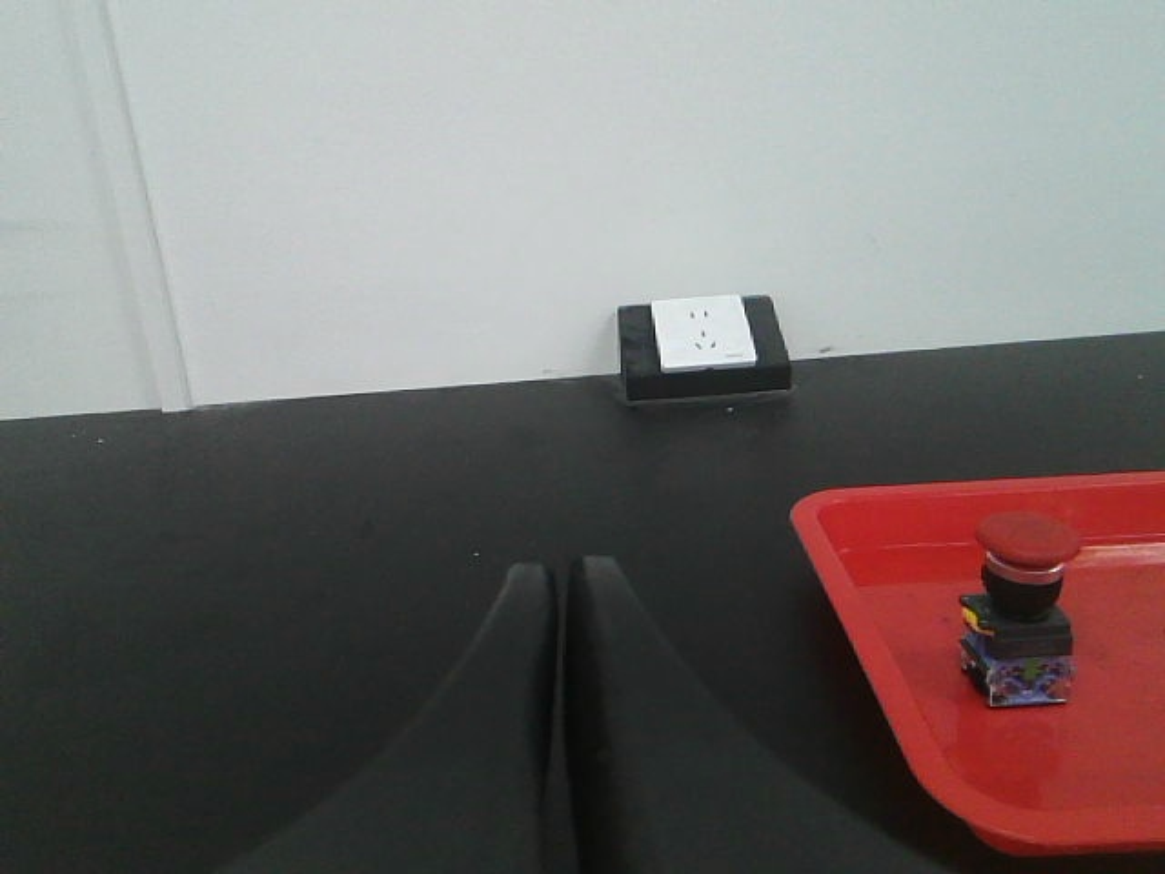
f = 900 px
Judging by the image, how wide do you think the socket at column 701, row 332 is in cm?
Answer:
8.7
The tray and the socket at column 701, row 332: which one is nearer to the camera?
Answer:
tray
